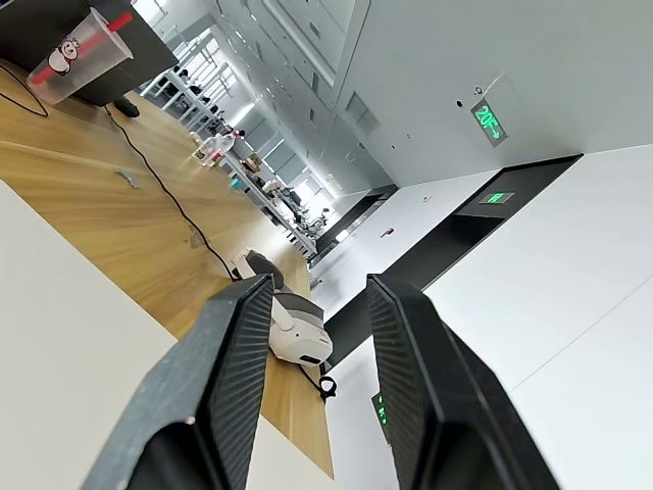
Input: Is the point at [187, 351] or the point at [82, 471] the nearer one?
Output: The point at [187, 351]
Input: Is the point at [235, 425] or the point at [126, 137] the nearer one?
Output: The point at [235, 425]
Input: Is the point at [28, 305] or the point at [79, 470] the nearer one?
Output: The point at [79, 470]
Input: camera to the point at [109, 39] distance pls
Output: 524 millimeters
Input: need distance the point at [109, 39] to the point at [28, 305]
Output: 518 millimeters
